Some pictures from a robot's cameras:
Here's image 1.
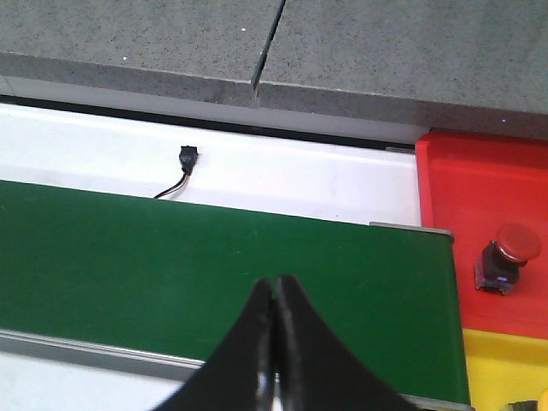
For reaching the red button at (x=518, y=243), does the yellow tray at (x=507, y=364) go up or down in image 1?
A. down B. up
B.
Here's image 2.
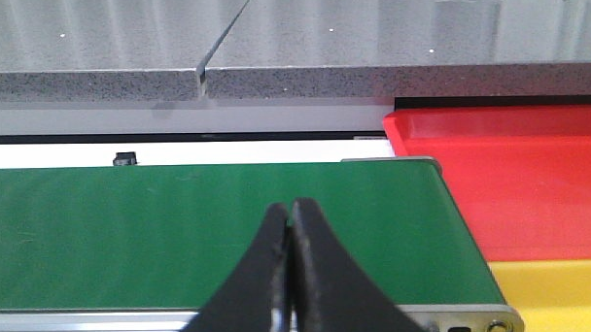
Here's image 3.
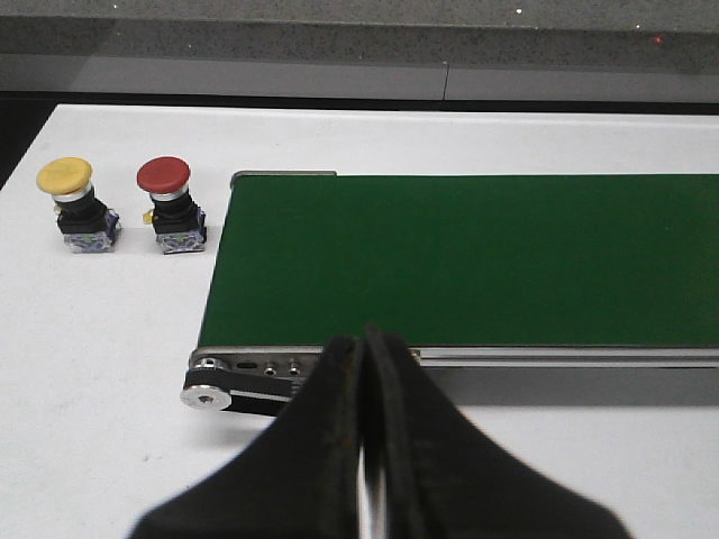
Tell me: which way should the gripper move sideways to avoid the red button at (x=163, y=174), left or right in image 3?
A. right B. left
A.
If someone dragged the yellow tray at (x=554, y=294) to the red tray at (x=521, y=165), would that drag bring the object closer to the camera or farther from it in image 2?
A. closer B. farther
B.
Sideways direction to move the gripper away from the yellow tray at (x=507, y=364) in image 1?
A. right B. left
B.
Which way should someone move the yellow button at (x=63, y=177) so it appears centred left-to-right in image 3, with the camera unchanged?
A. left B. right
B.
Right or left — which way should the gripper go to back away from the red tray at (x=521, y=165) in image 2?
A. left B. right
A.
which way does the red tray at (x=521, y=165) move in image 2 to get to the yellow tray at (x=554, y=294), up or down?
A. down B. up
A.
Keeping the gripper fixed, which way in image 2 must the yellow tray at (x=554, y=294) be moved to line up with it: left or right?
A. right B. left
B.
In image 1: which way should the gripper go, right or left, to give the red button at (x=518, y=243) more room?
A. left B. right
A.
